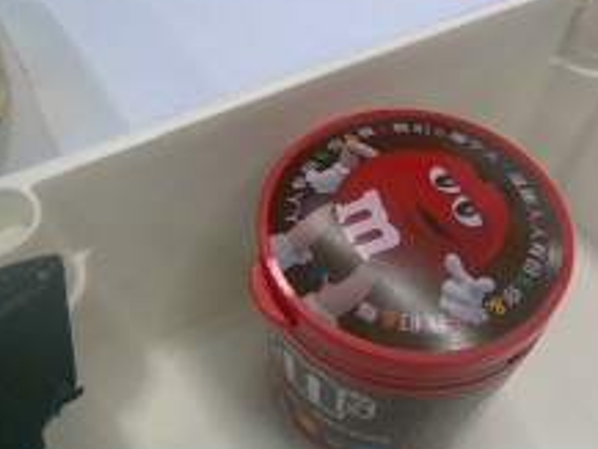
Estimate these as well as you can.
Depth of point (x=285, y=4) from the viewer?
approximately 29.4 centimetres
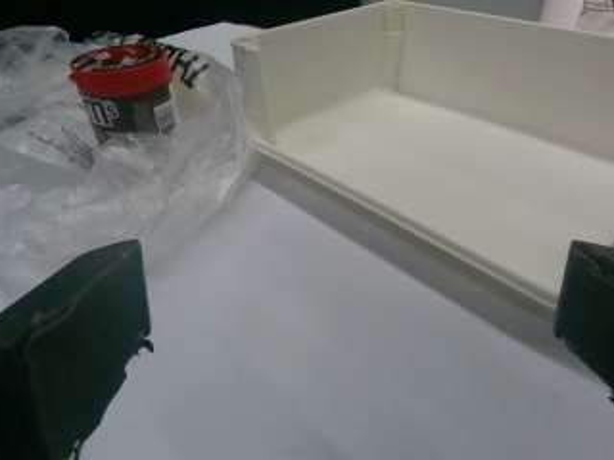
Depth of point (x=158, y=81) from the viewer?
approximately 28.8 centimetres
